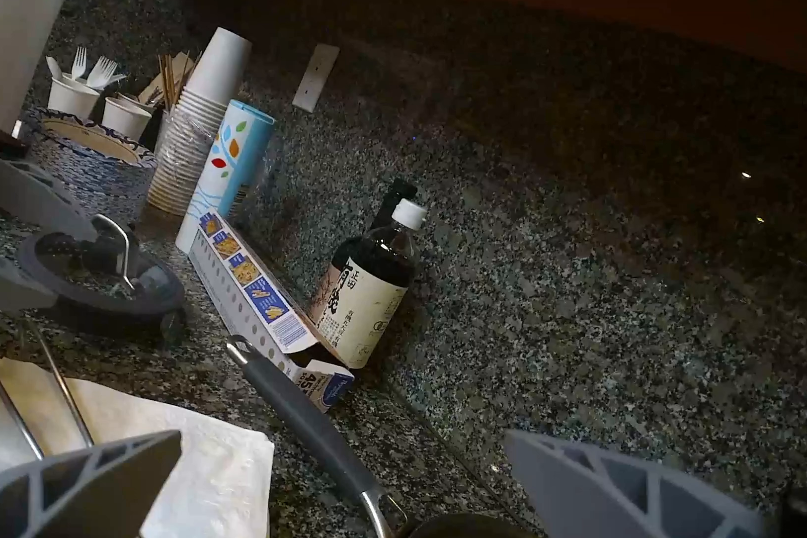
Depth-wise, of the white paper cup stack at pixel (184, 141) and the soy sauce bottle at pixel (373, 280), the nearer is the soy sauce bottle.
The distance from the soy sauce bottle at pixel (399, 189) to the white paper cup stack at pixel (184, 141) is 39 centimeters.
